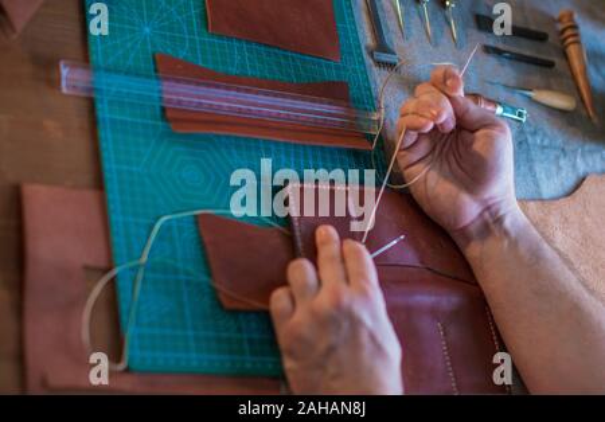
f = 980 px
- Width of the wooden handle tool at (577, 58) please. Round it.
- 2cm
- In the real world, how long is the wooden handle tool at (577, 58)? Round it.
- 12cm
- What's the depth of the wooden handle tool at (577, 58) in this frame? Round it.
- 100cm
